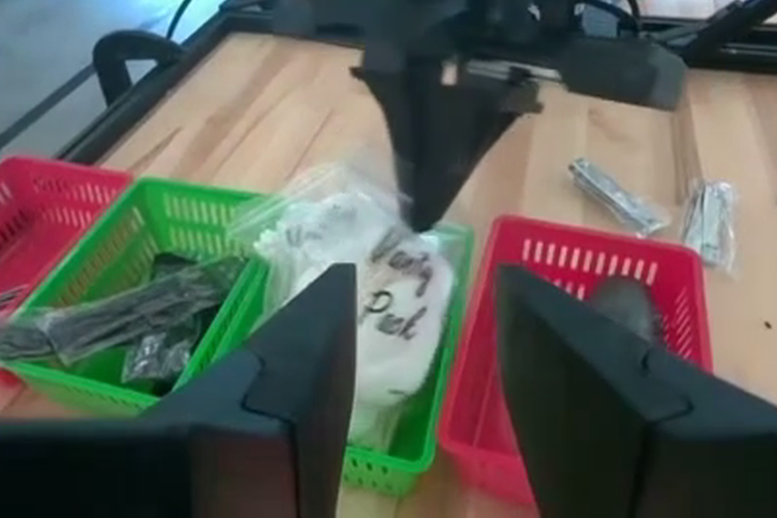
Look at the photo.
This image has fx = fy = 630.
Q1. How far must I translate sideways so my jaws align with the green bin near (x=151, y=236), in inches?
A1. 6.6in to the left.

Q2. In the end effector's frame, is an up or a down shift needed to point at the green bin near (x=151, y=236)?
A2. Go down.

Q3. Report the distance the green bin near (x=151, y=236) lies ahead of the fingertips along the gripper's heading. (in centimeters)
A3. About 29.5cm, forward only.

